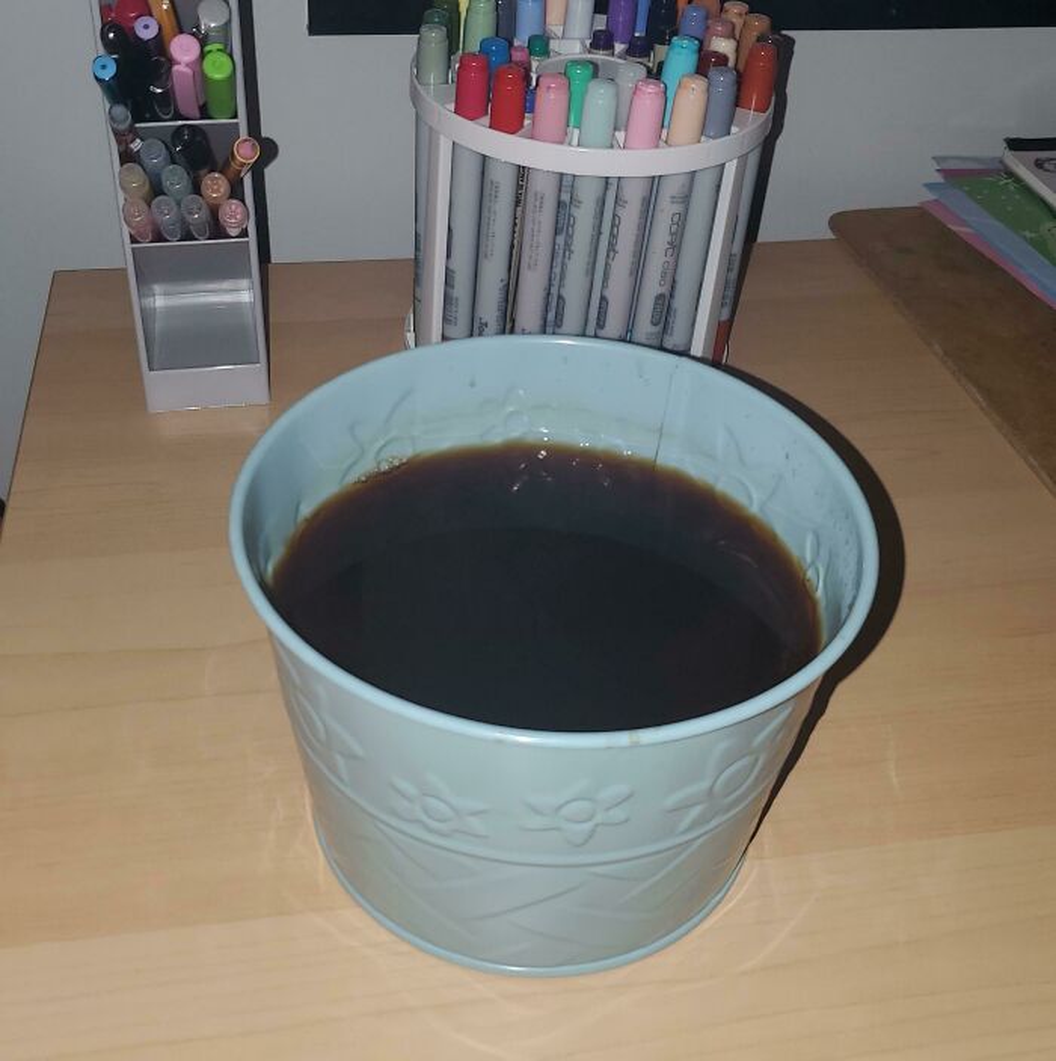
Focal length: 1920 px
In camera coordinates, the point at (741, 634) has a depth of 600 millimeters.
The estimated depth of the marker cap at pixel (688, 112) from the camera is 690 millimeters.
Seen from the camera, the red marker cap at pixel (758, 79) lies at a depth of 711 millimeters.
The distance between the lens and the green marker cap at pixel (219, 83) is 706 millimeters.
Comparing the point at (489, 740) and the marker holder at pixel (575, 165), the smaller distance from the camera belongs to the point at (489, 740).
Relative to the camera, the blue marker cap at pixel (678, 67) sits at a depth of 701 millimeters.
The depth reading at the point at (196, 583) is 704 millimeters.
